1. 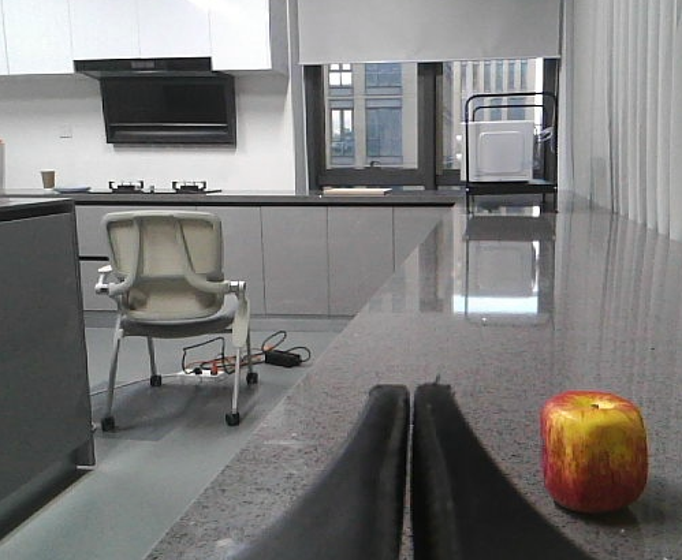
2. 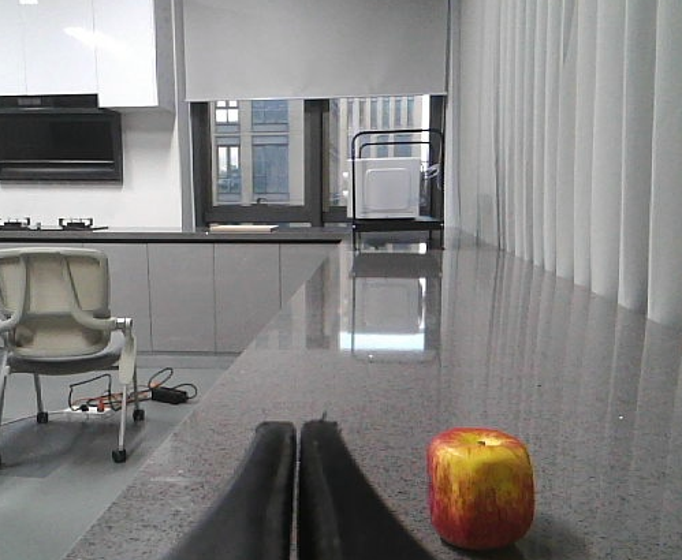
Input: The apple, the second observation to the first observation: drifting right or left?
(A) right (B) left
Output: A
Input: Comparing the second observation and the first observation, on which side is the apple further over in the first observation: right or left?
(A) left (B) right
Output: B
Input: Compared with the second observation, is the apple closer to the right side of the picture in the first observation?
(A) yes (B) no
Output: A
